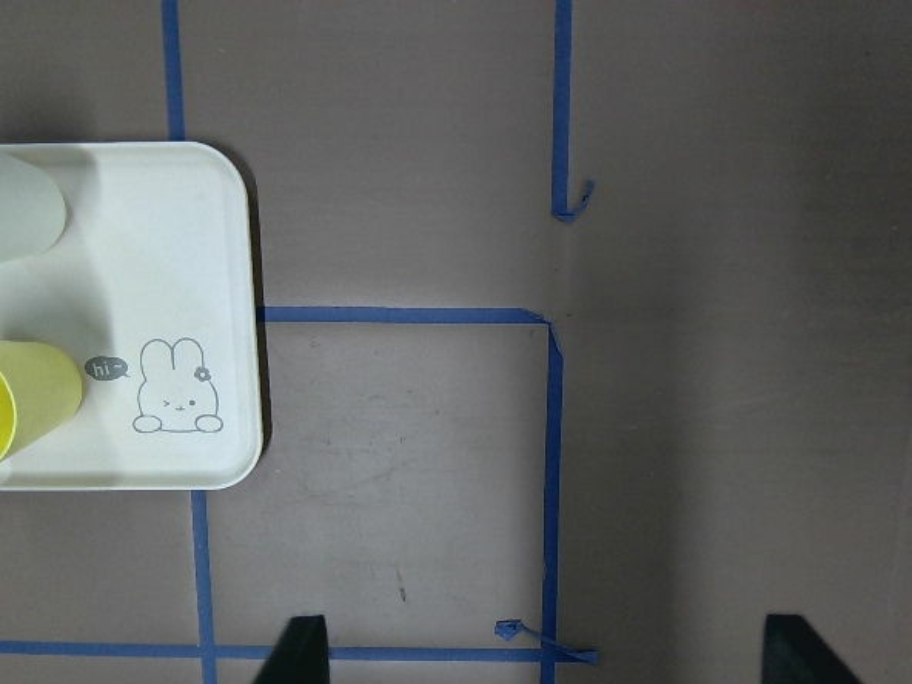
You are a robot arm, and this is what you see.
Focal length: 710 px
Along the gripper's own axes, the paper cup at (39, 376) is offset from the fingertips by 0.284 metres to the left, 0.026 metres up and 0.262 metres forward.
